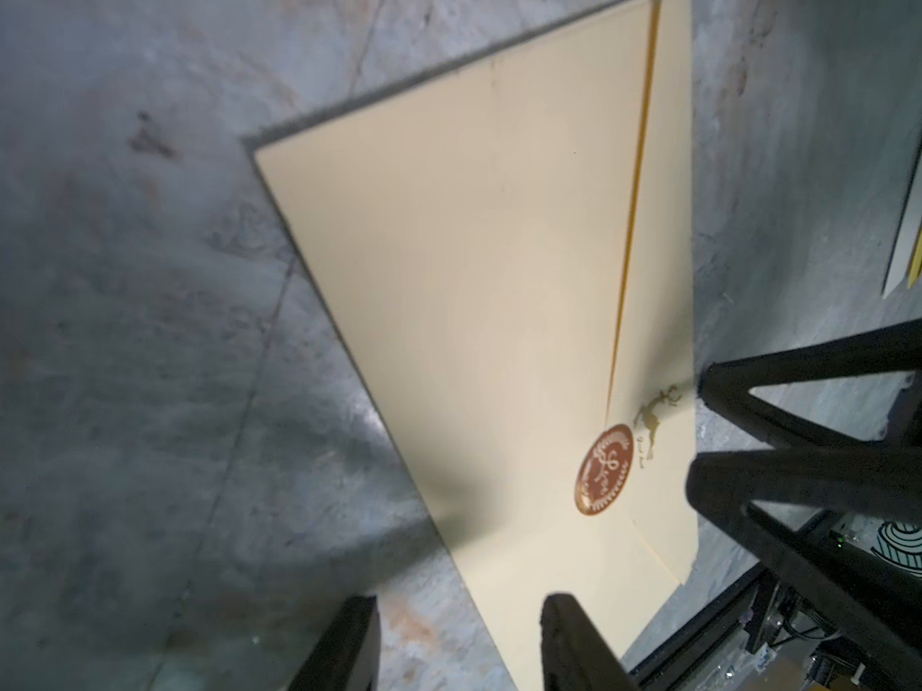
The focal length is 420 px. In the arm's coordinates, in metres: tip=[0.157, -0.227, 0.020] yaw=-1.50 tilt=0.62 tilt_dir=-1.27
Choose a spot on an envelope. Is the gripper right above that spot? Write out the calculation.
Envelope: pixel (485, 206)
Spot straight below the gripper: (426, 569)
Gap right in the image ≈ 0.016 m
Gap up in the image ≈ 0.081 m
Image right, in the arm's axes = (cos(yaw), sin(yaw)) = (cos(-1.50), sin(-1.50)) = (0.071, -0.997)
Image up, in the arm's axes = (-sin(yaw), cos(yaw)) = (0.997, 0.071)
Move = gap right × image right + gap up × image up = 0.016 × (0.071, -0.997) + 0.081 × (0.997, 0.071) = (0.082, -0.010) m
Goal = tip + move = (0.157, -0.227) + (0.082, -0.010) = (0.239, -0.237) m
Length of the move = √(0.082² + (-0.010)²) = 0.083 m
Lined up (within 0.02 m)? 0.083 ≥ 0.02, so no
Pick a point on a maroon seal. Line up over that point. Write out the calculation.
Maroon seal: pixel (602, 476)
Spot straight below the gripper: (426, 569)
Gap right in the image ≈ 0.068 m
Gap up in the image ≈ 0.001 m
Image right, in the arm's axes = (cos(yaw), sin(yaw)) = (cos(-1.50), sin(-1.50)) = (0.071, -0.997)
Image up, in the arm's axes = (-sin(yaw), cos(yaw)) = (0.997, 0.071)
Move = gap right × image right + gap up × image up = 0.068 × (0.071, -0.997) + 0.001 × (0.997, 0.071) = (0.006, -0.068) m
Goal = tip + move = (0.157, -0.227) + (0.006, -0.068) = (0.163, -0.295) m
Length of the move = √(0.006² + (-0.068)²) = 0.068 m
Lined up already (within 0.02 m)? 0.068 ≥ 0.02, so no
